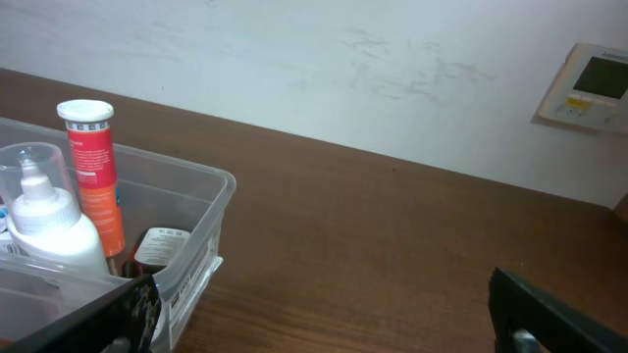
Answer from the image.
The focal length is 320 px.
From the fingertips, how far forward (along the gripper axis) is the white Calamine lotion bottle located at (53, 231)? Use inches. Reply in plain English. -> In the gripper's forward direction, the gap from the tips to the white Calamine lotion bottle located at (53, 231) measures 2.8 inches.
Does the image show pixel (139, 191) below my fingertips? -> No.
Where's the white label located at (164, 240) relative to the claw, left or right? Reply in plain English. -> To reach the white label located at (164, 240), the hand has to go left.
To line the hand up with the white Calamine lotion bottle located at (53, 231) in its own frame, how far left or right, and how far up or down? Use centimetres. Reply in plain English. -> The sideways and vertical offset from the gripper's axis to the white Calamine lotion bottle located at (53, 231) is 14.2 centimetres left and 2.9 centimetres down.
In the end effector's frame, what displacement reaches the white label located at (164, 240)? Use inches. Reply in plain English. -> The TCP reaches the white label located at (164, 240) after a tool-frame translation of 4.8 inches left, 3.5 inches down and 5.7 inches forward.
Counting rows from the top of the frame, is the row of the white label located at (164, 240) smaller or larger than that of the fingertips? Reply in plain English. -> The row number is smaller for the white label located at (164, 240).
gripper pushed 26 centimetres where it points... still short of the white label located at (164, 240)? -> no
